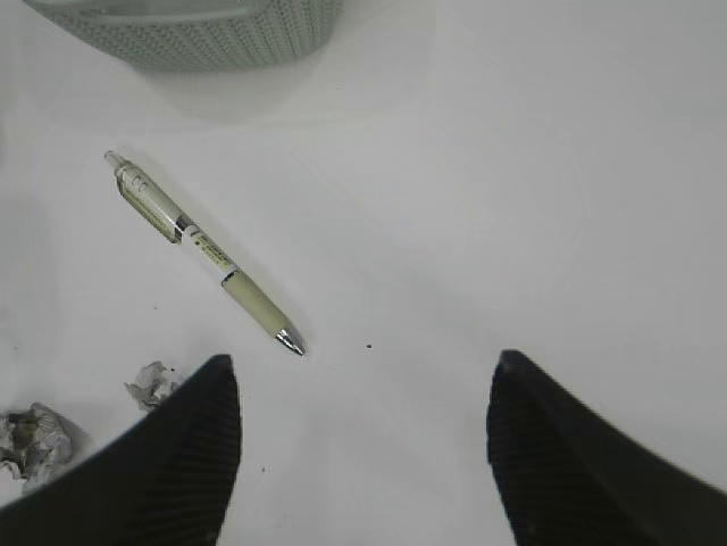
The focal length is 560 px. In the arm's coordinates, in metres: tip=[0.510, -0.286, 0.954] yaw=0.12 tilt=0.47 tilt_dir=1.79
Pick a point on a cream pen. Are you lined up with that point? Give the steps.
Cream pen: at (203, 254)
Spot straight below the gripper: (371, 315)
Error right in the image ≈ -0.085 m
Error up in the image ≈ 0.031 m
Image right, in the arm's axes = (cos(yaw), sin(yaw)) = (cos(0.12), sin(0.12)) = (0.993, 0.120)
Image up, in the arm's axes = (-sin(yaw), cos(yaw)) = (-0.120, 0.993)
Move = error right · image right + error up · image up = -0.085 · (0.993, 0.120) + 0.031 · (-0.120, 0.993) = (-0.088, 0.021) m
New position = tip + move = (0.510, -0.286) + (-0.088, 0.021) = (0.422, -0.265) m
Length of the move = √((-0.088)² + 0.021²) = 0.090 m
Lined up (within 0.02 m)? 0.090 ≥ 0.02, so no
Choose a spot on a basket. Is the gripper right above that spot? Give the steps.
Basket: at (194, 34)
Spot straight below the gripper: (371, 315)
Error right in the image ≈ -0.075 m
Error up in the image ≈ 0.124 m
Image right, in the arm's axes = (cos(yaw), sin(yaw)) = (cos(0.12), sin(0.12)) = (0.993, 0.120)
Image up, in the arm's axes = (-sin(yaw), cos(yaw)) = (-0.120, 0.993)
Move = error right · image right + error up · image up = -0.075 · (0.993, 0.120) + 0.124 · (-0.120, 0.993) = (-0.089, 0.114) m
New position = tip + move = (0.510, -0.286) + (-0.089, 0.114) = (0.421, -0.172) m
Length of the move = √((-0.089)² + 0.114²) = 0.145 m
Lined up (within 0.02 m)? 0.145 ≥ 0.02, so no
